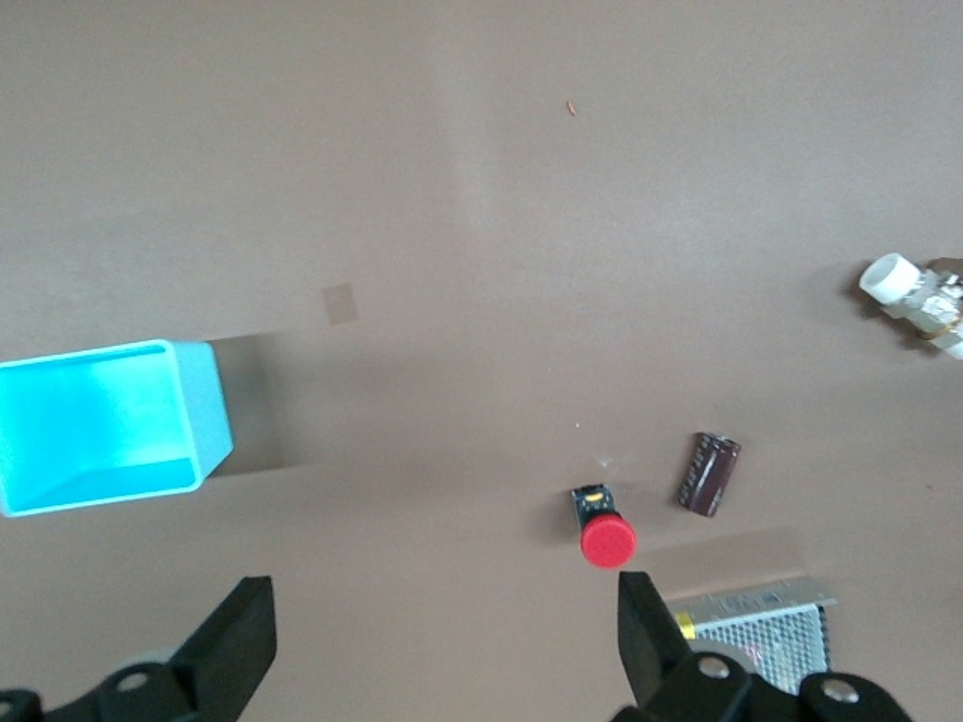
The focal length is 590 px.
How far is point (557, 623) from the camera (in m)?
0.493
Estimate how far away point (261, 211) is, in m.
0.449
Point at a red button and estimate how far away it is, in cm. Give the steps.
Position in the image: (607, 534)
Edges: (581, 541), (635, 541)
Size in pixels = 635 - 581 = 54 px
Actual size ≈ 3.8 cm
Depth = focal length * actual size / size in pixels = 590 * 3.8 / 54 = 41.5 cm
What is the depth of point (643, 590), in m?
0.136
